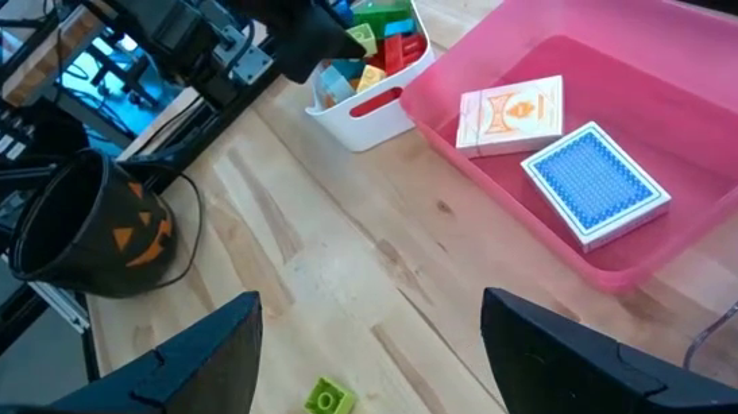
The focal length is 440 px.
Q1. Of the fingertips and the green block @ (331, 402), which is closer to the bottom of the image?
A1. the green block @ (331, 402)

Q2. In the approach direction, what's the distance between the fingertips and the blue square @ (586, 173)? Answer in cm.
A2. 24.5

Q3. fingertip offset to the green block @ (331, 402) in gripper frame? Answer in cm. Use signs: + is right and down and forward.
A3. -1.8, +20.1, +20.0

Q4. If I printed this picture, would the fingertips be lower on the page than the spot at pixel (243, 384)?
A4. no

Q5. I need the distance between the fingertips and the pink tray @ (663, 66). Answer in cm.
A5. 40.1

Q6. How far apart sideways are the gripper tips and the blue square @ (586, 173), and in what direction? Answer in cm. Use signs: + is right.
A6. +18.3

